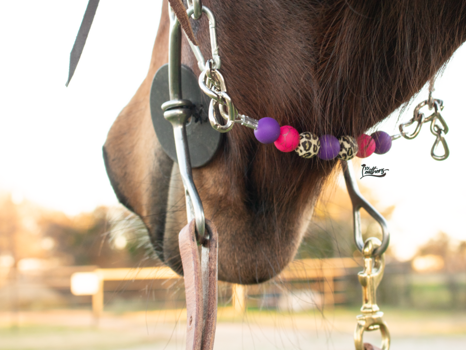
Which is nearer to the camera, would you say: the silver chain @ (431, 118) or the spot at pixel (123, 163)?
The silver chain @ (431, 118) is closer to the camera.
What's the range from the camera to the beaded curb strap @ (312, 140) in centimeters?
It's roughly 46.0 cm from the lens.
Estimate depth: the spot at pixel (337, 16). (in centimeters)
Estimated at 42.7 cm.
